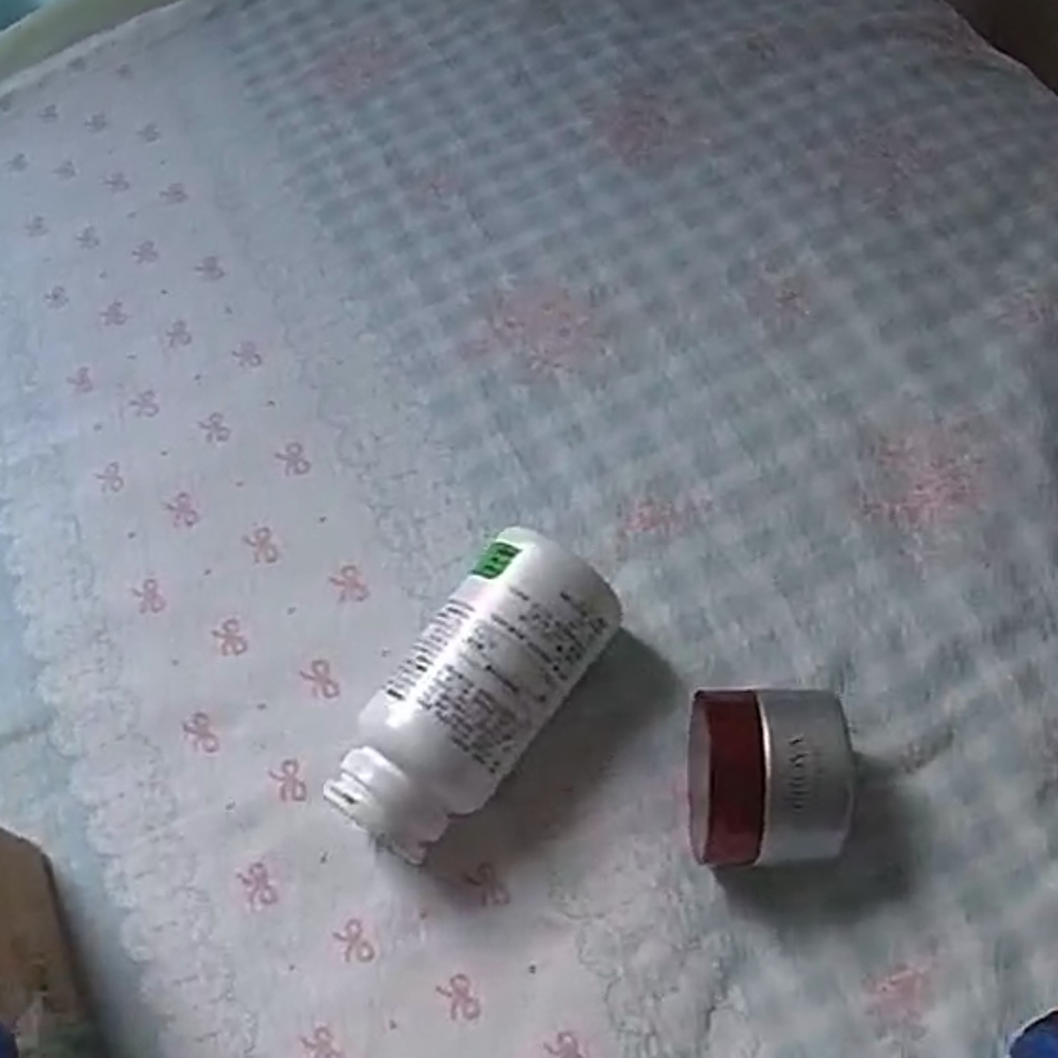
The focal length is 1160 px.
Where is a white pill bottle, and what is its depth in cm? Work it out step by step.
Pixel: (500, 655)
Edges: (369, 832), (574, 557)
Size in pixels = sqrt((574 - 369)^2 + (832 - 557)^2) = 343 px
Physical size: about 10.4 cm
Depth = focal length * physical size / size in pixels = 1160 * 10.4 / 343 = 35.2 cm
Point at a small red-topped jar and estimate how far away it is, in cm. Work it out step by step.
Pixel: (773, 750)
Edges: (771, 689), (771, 864)
Size in pixels = 864 - 689 = 175 px
Physical size: about 5.0 cm
Depth = focal length * physical size / size in pixels = 1160 * 5.0 / 175 = 33.1 cm
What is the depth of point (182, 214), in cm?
50.3
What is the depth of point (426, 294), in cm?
45.6
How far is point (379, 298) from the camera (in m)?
0.461
